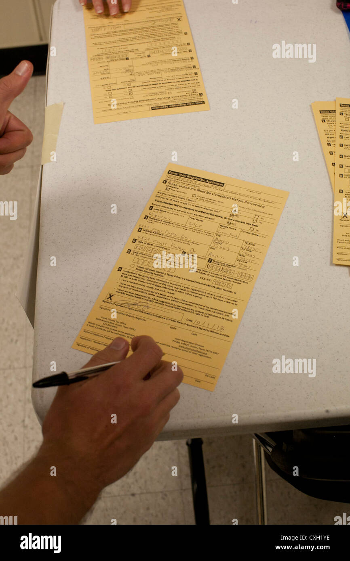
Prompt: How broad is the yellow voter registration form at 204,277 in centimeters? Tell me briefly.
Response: About 13.8cm, judging by the image.

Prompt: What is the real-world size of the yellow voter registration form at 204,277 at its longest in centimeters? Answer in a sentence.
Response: I'd guess 23.4cm.

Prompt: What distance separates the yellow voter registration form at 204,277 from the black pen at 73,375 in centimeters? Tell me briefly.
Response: Looks like 16.9cm.

